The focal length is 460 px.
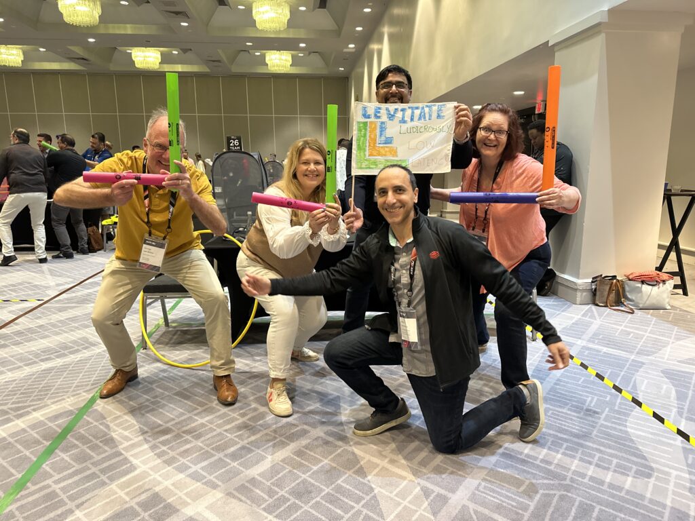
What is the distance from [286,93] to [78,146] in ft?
22.9

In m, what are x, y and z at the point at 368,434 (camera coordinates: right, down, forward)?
(0.10, 0.81, 2.14)

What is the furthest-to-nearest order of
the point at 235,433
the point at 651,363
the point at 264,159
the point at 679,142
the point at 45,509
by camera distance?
1. the point at 264,159
2. the point at 679,142
3. the point at 651,363
4. the point at 235,433
5. the point at 45,509

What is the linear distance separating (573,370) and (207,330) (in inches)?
86.4

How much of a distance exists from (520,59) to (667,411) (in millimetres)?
4131

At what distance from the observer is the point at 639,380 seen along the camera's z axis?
267 centimetres

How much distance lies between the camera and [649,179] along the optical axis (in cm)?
425

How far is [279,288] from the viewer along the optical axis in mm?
1928

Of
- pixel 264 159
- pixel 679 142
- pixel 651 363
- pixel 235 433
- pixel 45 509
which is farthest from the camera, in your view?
pixel 264 159

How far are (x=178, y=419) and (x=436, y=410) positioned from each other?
1.29 metres

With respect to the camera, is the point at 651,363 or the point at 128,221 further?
the point at 651,363

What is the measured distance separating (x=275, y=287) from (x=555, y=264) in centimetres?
371

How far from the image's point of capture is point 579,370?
282 centimetres

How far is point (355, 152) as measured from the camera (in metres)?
2.08

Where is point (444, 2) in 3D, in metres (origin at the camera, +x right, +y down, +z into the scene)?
(1.45, -3.88, 6.94)

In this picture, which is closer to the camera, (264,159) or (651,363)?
(651,363)

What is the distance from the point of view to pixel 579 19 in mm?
4062

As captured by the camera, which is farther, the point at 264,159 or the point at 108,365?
the point at 264,159

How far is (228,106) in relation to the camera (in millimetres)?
15367

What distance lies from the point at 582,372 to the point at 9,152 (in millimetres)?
6998

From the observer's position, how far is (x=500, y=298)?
5.85ft

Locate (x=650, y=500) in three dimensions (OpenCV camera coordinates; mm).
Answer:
(1116, 884, 1700)

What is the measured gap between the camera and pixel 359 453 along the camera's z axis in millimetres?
2018
